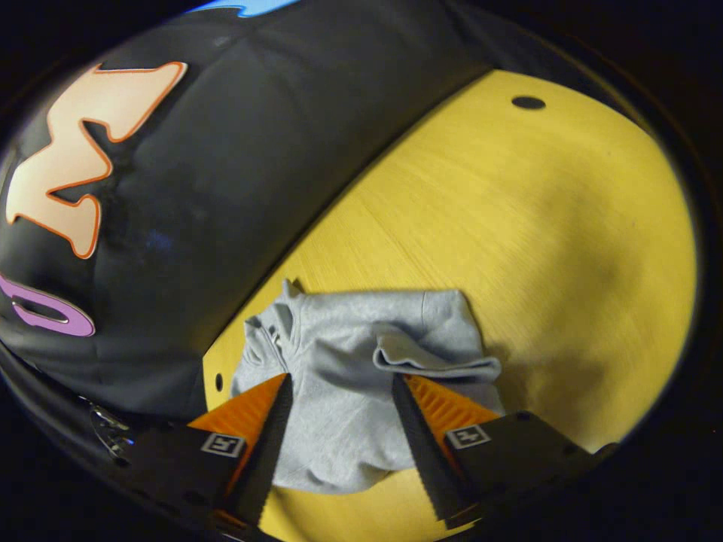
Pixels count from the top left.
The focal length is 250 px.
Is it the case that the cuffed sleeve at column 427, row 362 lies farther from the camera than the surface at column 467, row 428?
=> yes
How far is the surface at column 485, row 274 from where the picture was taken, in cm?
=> 20.2 cm
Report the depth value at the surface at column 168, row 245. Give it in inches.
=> 10.3 in
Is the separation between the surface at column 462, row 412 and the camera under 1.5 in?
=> no
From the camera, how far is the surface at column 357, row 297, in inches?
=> 10.0 in
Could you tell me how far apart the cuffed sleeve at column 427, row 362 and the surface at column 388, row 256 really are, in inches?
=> 6.3 in
